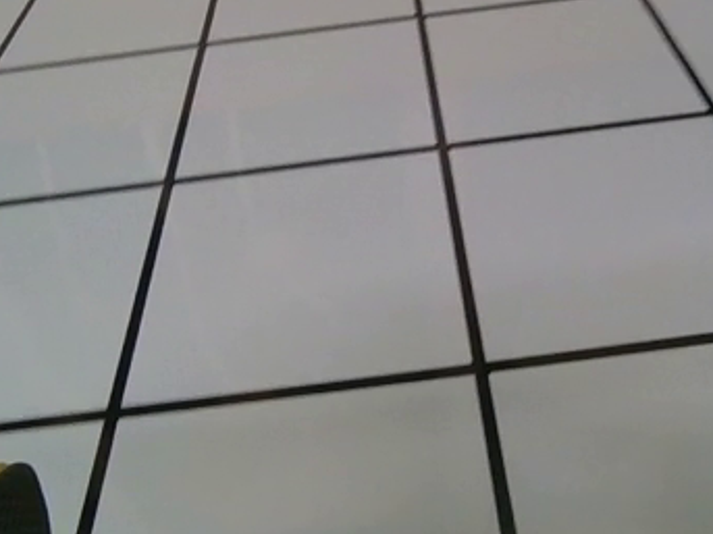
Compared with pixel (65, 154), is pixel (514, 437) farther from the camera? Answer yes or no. No
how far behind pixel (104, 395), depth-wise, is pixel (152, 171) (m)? That's about 0.073 m.
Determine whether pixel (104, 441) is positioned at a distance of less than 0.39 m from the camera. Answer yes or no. Yes
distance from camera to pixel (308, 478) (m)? Depth: 0.207 m.
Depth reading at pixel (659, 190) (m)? 0.262 m.
